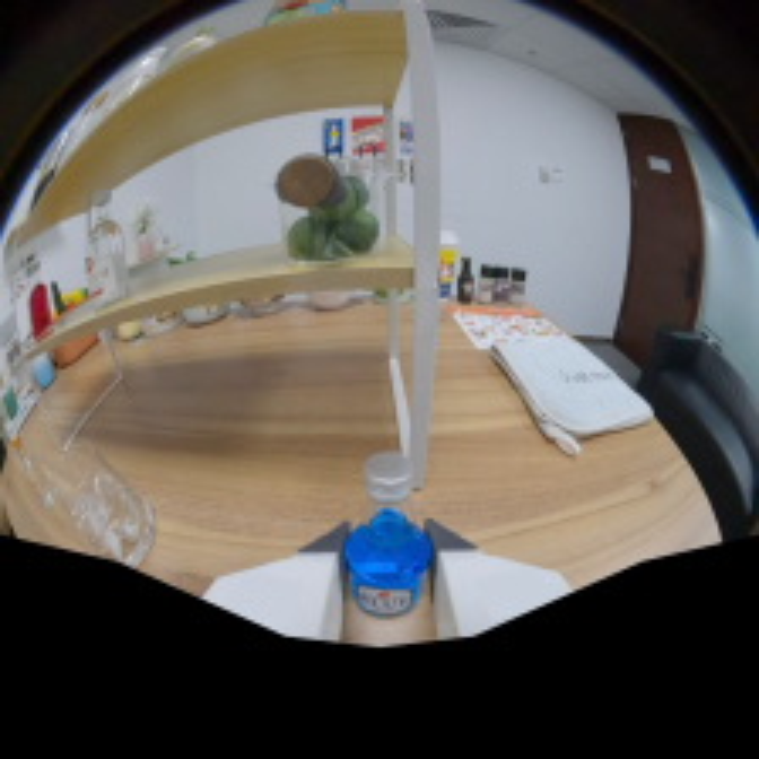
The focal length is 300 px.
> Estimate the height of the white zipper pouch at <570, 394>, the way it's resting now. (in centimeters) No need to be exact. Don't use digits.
Two centimetres
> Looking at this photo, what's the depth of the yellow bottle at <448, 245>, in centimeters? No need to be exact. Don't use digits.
Fifty-one centimetres
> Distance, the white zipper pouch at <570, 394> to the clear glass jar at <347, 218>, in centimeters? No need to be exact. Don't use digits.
Twenty-nine centimetres
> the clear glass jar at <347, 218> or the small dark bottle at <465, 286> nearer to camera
The clear glass jar
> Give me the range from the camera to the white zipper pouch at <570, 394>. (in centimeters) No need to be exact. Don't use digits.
Twenty-eight centimetres
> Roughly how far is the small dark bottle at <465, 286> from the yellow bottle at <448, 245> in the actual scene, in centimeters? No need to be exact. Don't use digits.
Ten centimetres
